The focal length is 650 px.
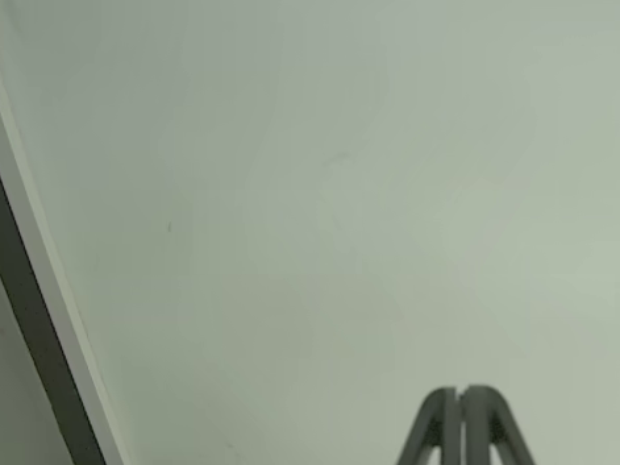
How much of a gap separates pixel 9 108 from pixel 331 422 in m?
0.464

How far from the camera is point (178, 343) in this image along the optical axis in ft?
2.550

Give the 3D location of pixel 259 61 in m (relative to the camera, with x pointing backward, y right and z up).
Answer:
(-0.636, -0.041, 0.152)

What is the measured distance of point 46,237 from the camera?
0.755 meters

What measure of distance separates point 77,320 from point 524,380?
518mm

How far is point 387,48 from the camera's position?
0.605 meters

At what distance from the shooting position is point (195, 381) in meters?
0.794

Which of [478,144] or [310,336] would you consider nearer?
[478,144]

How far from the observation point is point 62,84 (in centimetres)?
68.7

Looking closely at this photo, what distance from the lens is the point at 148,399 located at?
818mm

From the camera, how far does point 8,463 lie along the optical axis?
0.769m

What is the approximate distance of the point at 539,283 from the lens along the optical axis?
652 millimetres

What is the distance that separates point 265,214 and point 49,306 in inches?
10.85

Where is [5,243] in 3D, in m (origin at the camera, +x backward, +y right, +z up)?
(-0.762, -0.318, -0.016)

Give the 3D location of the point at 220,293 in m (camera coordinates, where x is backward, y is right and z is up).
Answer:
(-0.738, -0.096, -0.068)

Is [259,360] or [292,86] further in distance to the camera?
[259,360]

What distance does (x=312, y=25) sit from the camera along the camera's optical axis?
0.613 m

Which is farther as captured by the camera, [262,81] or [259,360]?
[259,360]

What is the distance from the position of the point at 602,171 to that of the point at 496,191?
103 mm

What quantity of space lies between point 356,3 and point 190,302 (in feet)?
1.178

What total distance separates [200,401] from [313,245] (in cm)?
26.1
